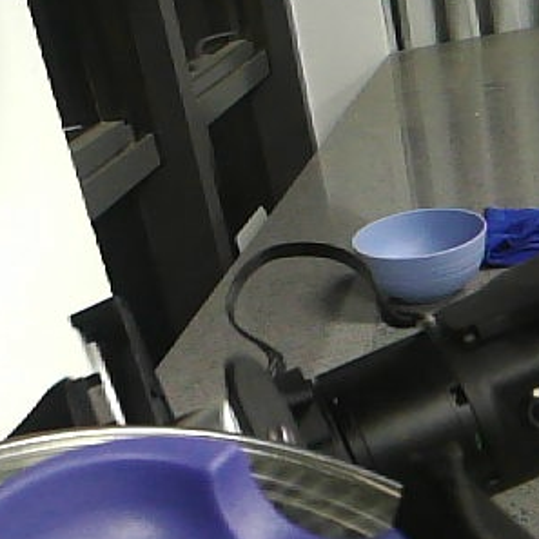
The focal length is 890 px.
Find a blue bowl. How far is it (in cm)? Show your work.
Location: (421, 254)
Edge pixels: (362, 255), (481, 255)
Size in the image = 481 - 362 = 119 px
Real size ≈ 12.4 cm
Distance = focal length · real size / size in the image = 890 · 12.4 / 119 = 92.7 cm
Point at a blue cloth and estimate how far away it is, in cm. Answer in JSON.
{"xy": [521, 233], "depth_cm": 103.8}
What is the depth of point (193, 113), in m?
1.755
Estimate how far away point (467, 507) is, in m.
0.095
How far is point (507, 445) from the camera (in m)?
0.272
